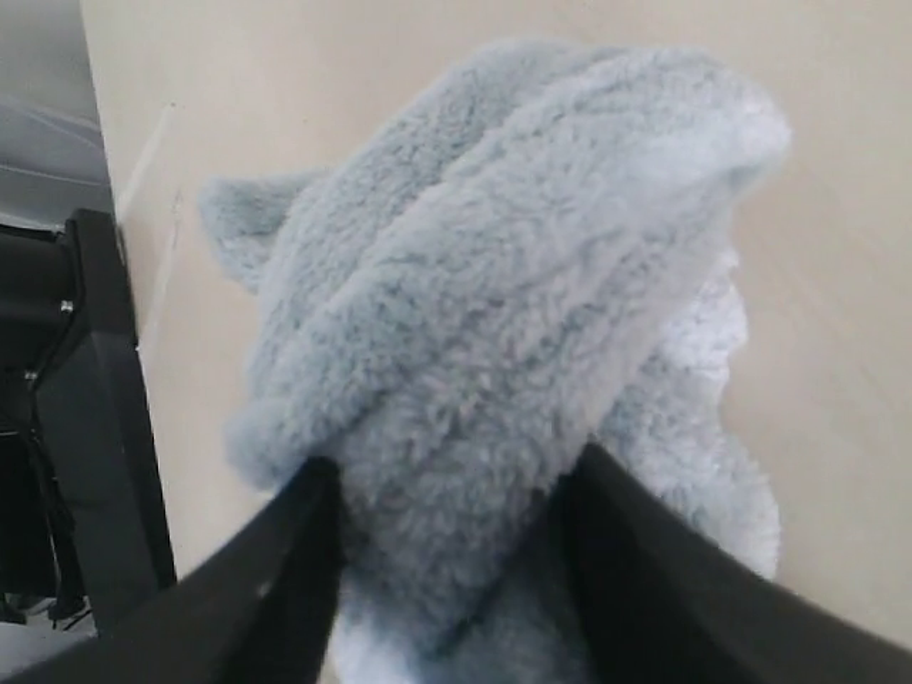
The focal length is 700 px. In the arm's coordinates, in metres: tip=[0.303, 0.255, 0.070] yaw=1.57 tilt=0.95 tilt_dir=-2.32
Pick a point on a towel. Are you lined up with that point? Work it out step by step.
Towel: pixel (495, 292)
Where the gripper would land if lowered straight down: (451, 499)
Error right in the picture: about 0.019 m
Error up in the picture: about 0.032 m
Picture right, in the arm's axes = (cos(yaw), sin(yaw)) = (cos(1.57), sin(1.57)) = (0.001, 1.000)
Picture up, in the arm's axes = (-sin(yaw), cos(yaw)) = (-1.000, 0.001)
Move = error right * picture right + error up * picture up = 0.019 * (0.001, 1.000) + 0.032 * (-1.000, 0.001) = (-0.032, 0.019) m
Goal = tip + move = (0.303, 0.255) + (-0.032, 0.019) = (0.271, 0.274) m
Distance to move = sqrt((-0.032)^2 + 0.019^2) = 0.037 m
Lined up (within 0.02 m)? 0.037 >= 0.02, so no
